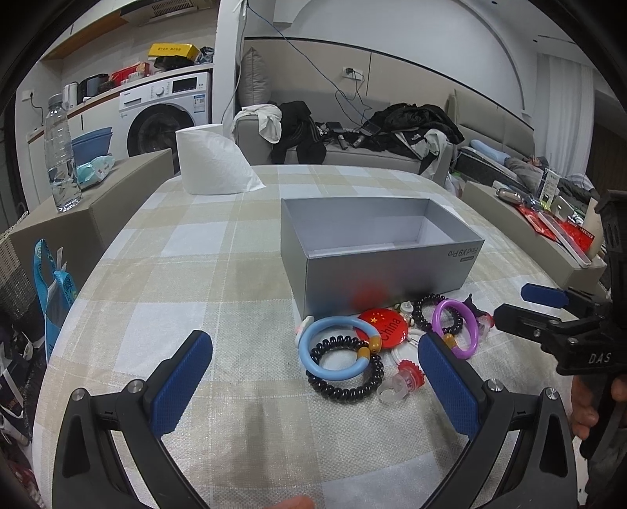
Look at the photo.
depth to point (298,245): 163 mm
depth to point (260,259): 244 mm
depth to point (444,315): 197 mm
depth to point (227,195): 376 mm
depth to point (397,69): 1421 mm
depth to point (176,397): 67 mm
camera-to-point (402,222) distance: 266 mm
